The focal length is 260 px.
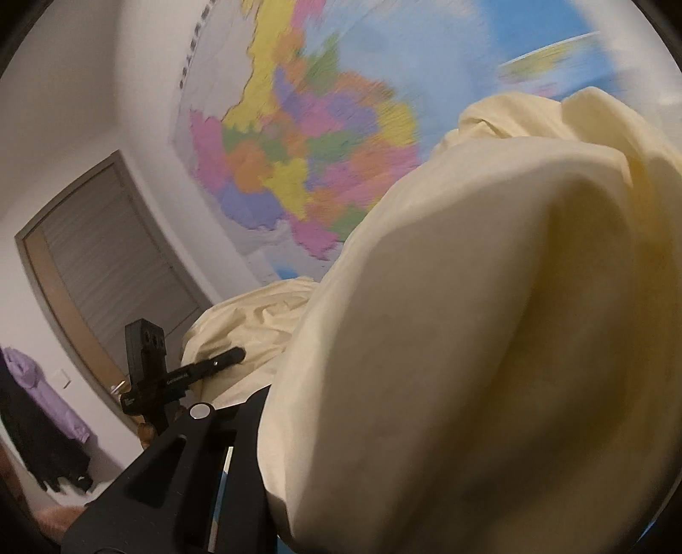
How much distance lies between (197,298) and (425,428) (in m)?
1.365

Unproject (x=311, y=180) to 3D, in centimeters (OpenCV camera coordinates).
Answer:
(-5.3, -16.5, 41.6)

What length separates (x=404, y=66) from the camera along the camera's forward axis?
0.220 metres

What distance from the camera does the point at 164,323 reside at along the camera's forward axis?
3.632 ft

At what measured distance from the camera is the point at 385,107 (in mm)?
269

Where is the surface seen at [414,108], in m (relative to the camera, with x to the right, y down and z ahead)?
(0.083, -0.198, 0.253)

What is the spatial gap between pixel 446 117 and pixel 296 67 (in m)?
0.224

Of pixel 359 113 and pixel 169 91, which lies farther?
pixel 169 91

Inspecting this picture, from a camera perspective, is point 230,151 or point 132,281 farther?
point 132,281

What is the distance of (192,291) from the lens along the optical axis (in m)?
1.180

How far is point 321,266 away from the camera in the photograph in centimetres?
55.6

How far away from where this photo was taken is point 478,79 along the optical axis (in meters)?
0.187

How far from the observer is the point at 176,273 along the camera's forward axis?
3.765 ft

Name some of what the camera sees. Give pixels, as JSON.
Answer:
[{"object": "grey door", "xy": [111, 264]}]

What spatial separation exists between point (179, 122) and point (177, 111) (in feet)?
0.115

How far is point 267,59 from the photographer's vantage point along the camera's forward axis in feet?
0.947

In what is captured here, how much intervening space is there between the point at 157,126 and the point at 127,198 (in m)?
0.730
